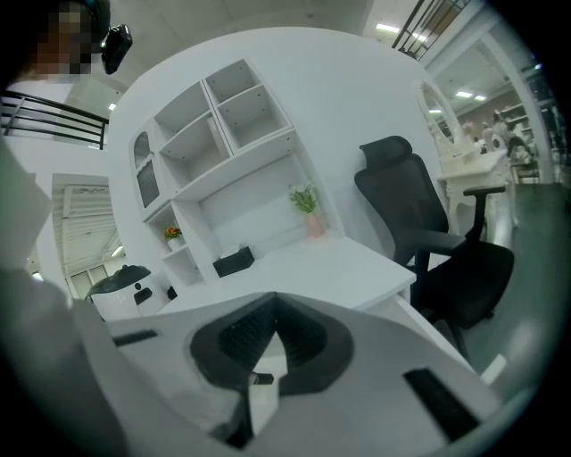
Query: Going by depth from the camera, is the spot at (217, 138) the nearer one relative to the spot at (252, 128)? (Y/N)
Result: Y.
Query: Of the spot at (244, 344) and the spot at (241, 268), which has the smaller depth?
Result: The spot at (244, 344).
Query: the spot at (213, 273) or the spot at (378, 276) nearer to camera
Result: The spot at (378, 276).
Query: Estimate how far the spot at (252, 128) lies from the spot at (244, 344) in the physical scene. Use centimetres. No need to be exact.
Result: About 96 centimeters.
Query: Guess how far the spot at (169, 282) is from the lens. Use centimetres. No need to be exact.
Result: About 88 centimeters.
